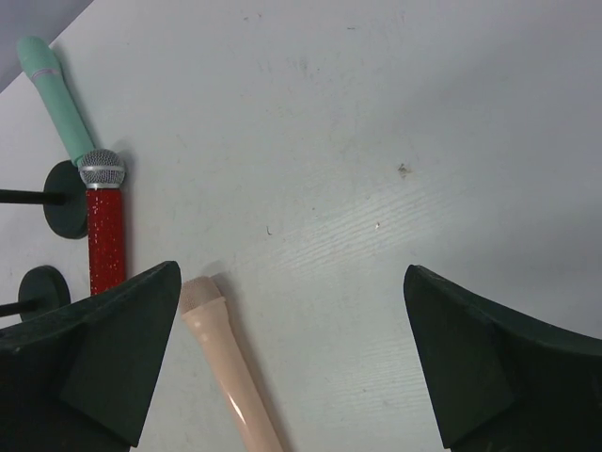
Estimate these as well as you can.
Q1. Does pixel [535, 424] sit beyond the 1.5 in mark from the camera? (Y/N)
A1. Y

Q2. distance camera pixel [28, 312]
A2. 52.7 cm

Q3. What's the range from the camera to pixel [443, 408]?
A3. 11.0 cm

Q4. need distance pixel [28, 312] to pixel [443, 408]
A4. 60.5 cm

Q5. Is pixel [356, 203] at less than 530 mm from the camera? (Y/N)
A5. Y

